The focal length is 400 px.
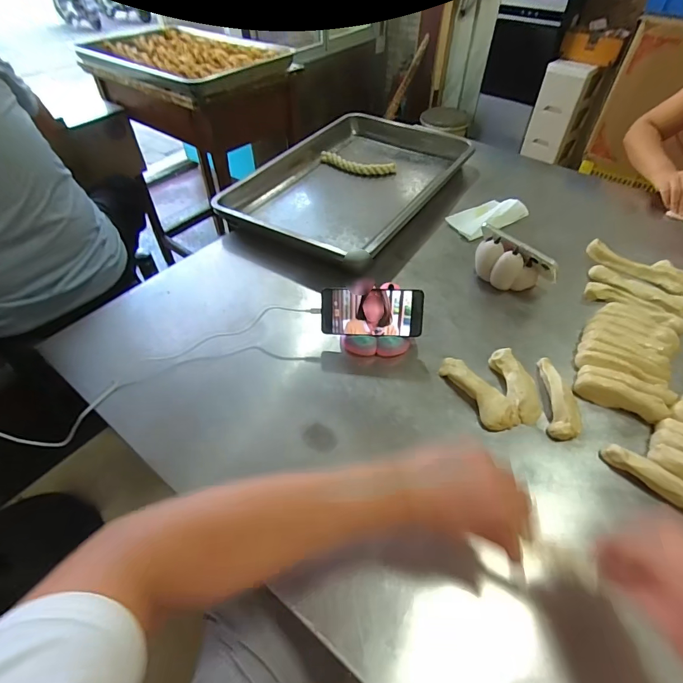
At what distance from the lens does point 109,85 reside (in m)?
1.335

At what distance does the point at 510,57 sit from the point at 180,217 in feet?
6.613

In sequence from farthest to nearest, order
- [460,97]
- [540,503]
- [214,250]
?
[460,97], [214,250], [540,503]

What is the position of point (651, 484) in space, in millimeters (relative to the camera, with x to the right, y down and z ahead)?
(385, 177, 498)

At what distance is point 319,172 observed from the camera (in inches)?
43.19

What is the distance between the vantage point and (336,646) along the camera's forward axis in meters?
0.402

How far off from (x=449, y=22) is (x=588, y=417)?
2.380m

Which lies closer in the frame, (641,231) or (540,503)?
(540,503)

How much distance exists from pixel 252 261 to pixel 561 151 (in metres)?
1.744

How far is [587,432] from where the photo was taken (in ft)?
1.834

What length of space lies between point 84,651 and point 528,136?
241.5 centimetres

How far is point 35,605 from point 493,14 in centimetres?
258.6

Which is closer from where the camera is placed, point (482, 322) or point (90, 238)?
point (482, 322)

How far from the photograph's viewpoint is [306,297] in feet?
2.523

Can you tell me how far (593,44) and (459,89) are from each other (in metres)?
0.627

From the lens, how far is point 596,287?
0.735 m

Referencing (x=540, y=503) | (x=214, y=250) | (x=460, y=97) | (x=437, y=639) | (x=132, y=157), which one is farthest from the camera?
(x=460, y=97)

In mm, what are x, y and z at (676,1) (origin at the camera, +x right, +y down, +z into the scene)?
(1195, -1213, 1431)

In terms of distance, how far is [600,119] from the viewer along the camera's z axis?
66.75 inches

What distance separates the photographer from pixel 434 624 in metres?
0.416

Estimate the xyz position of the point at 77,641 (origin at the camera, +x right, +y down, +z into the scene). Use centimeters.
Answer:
(-14.5, 16.4, 22.0)

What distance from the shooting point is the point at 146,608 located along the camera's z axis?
280 millimetres
